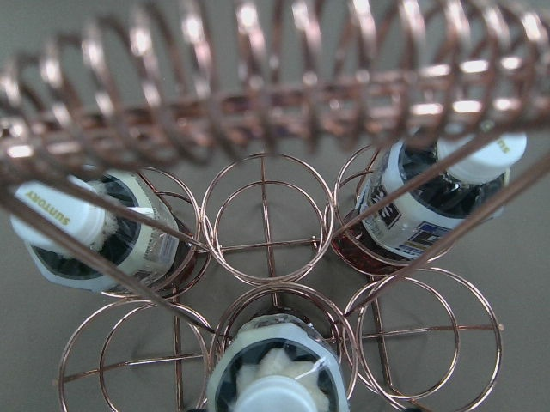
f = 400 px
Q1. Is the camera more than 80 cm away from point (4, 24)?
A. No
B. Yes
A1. A. No

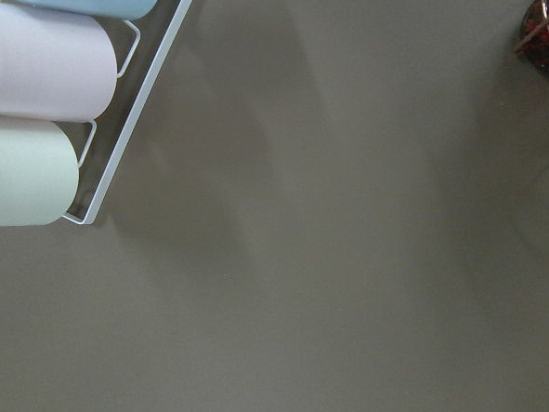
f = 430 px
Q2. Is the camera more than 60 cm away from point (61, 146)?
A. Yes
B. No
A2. B. No

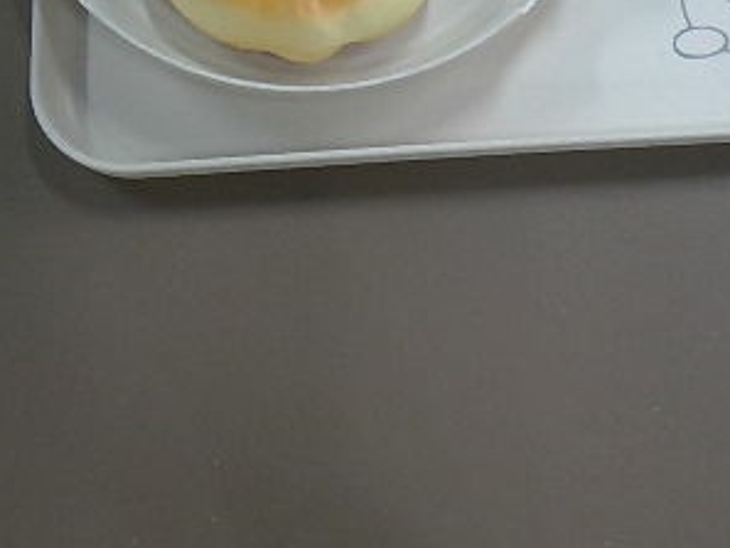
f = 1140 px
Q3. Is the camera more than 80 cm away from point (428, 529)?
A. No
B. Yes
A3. A. No

